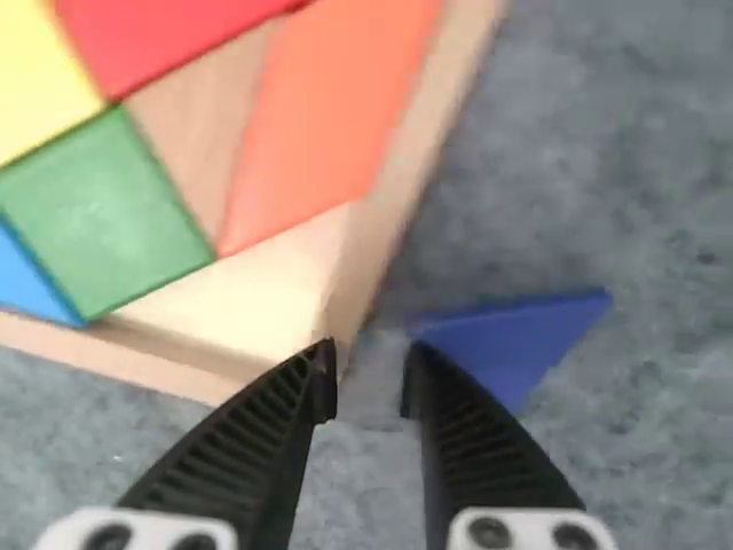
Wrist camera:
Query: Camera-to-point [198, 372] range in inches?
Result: 4.9 inches.
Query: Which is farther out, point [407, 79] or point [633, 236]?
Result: Point [633, 236].
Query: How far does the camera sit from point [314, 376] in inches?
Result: 4.3 inches.
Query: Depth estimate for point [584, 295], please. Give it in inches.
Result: 4.8 inches.
